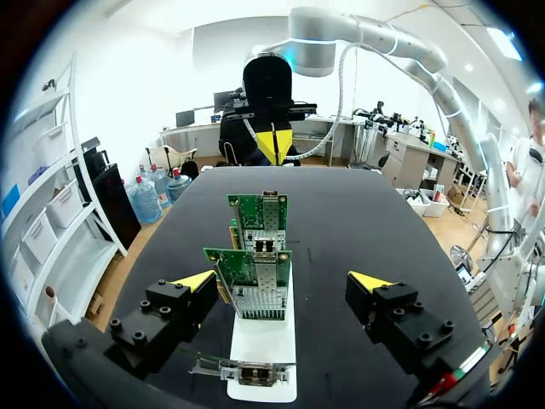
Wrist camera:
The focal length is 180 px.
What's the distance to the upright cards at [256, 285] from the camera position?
14.4 cm from the camera.
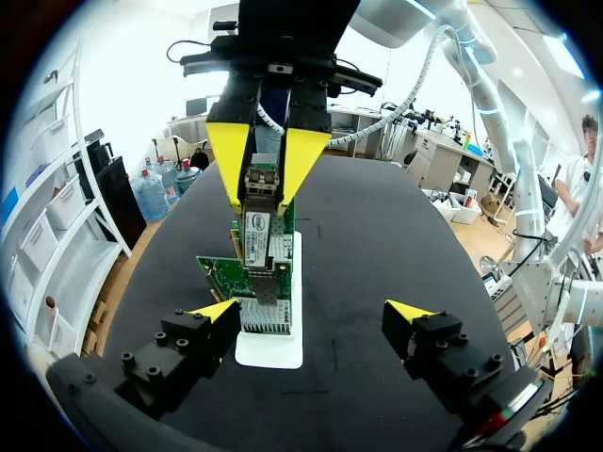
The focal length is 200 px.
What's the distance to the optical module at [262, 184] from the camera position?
9.7 cm from the camera.
